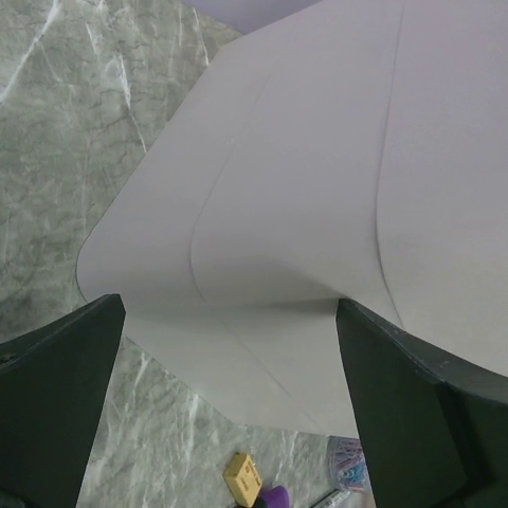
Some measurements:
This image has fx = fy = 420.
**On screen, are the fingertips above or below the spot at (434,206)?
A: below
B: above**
A

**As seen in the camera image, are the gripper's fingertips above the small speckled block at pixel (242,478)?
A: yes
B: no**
A

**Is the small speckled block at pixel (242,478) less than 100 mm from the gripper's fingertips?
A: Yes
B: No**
B

